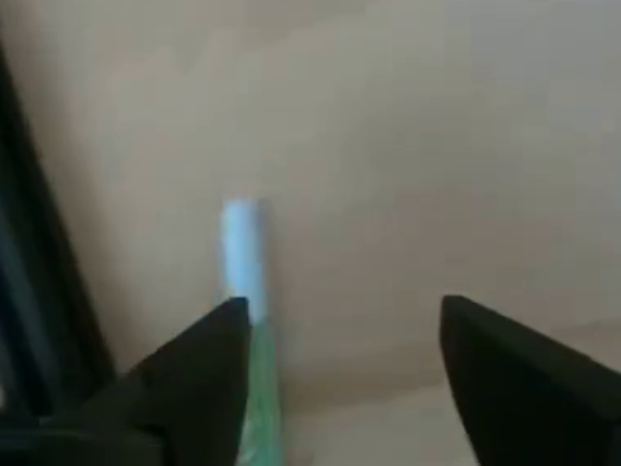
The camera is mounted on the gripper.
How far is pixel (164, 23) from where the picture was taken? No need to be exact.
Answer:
13 cm
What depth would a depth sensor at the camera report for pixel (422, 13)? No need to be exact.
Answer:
12 cm
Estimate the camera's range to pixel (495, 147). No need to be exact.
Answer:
13 cm
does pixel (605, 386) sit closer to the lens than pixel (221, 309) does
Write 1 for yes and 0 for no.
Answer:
1
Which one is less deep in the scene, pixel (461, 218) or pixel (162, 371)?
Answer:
Pixel (162, 371)
